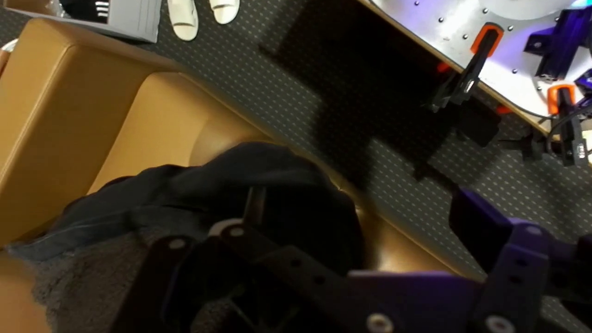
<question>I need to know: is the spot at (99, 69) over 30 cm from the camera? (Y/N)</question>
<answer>Y.</answer>
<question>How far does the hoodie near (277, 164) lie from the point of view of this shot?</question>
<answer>Roughly 58.0 cm.</answer>
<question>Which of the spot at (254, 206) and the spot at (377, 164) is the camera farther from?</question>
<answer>The spot at (377, 164).</answer>
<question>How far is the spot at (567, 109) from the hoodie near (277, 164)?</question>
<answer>Roughly 41.2 cm.</answer>
